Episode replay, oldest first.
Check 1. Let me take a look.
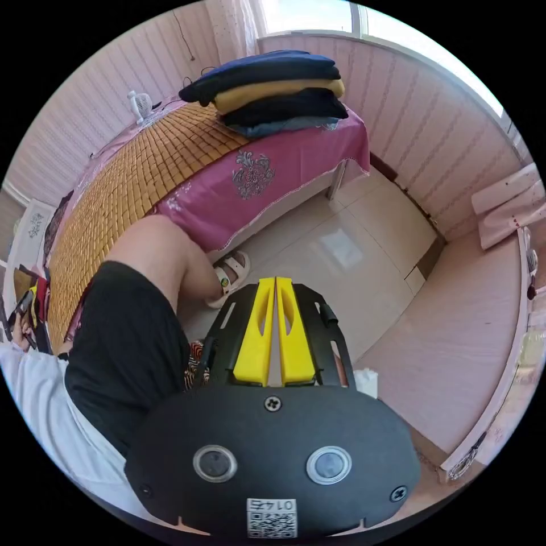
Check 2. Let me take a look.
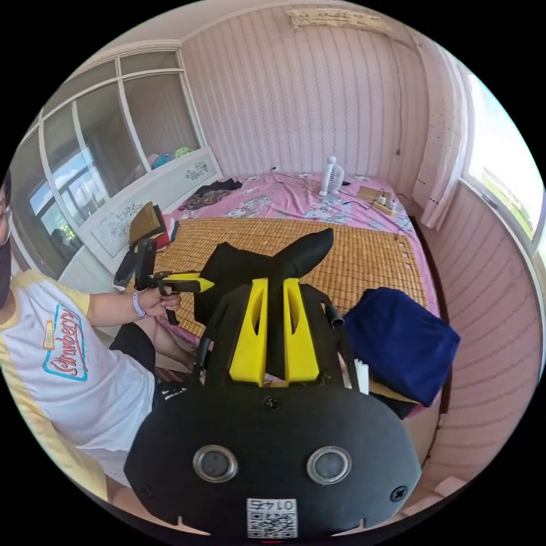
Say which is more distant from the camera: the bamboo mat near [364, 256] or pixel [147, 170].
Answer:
Pixel [147, 170].
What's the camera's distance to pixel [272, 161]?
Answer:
1.899m.
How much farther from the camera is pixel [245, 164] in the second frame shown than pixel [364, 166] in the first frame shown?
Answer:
1.491m.
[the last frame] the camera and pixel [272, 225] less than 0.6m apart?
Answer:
No.
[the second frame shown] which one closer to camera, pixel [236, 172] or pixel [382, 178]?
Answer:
Pixel [382, 178].
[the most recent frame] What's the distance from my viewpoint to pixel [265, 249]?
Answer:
0.918m.
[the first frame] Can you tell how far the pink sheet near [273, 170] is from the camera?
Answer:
0.422m.
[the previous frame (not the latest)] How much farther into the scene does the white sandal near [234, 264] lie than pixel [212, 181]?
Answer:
0.453m.
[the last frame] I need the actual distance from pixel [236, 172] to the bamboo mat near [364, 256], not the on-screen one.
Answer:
2.342m.
